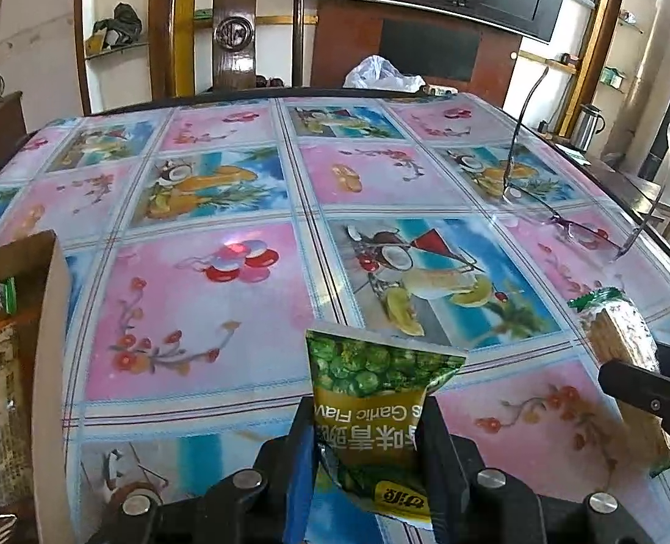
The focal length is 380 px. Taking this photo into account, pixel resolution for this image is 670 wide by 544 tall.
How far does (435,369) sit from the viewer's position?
4.31 inches

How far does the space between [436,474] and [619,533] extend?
0.153ft

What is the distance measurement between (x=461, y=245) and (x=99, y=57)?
1.450 meters

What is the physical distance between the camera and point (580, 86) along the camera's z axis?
172.6 centimetres

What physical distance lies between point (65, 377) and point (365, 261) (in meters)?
0.192

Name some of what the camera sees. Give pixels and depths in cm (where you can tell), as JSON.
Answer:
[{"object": "green pea snack bag", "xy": [378, 405], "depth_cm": 10.3}, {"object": "cardboard box", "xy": [45, 362]}]

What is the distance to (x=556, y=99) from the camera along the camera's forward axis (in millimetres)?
1839

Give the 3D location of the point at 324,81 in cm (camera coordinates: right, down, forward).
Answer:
(-6.0, -81.8, 146.3)

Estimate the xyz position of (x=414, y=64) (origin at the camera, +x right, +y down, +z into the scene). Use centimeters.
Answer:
(33.9, -96.3, 150.8)

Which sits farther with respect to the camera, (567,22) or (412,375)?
(567,22)

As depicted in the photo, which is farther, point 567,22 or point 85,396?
point 567,22

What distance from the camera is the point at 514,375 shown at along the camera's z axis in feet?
0.587

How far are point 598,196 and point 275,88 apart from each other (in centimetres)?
48.5

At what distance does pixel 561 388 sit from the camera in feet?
0.565

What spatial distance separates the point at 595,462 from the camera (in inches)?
5.42

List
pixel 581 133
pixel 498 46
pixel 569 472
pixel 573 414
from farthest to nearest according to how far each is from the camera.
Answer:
pixel 581 133 > pixel 498 46 > pixel 573 414 > pixel 569 472

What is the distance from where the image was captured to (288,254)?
23.9 centimetres

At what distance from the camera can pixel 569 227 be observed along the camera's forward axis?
29.7 cm
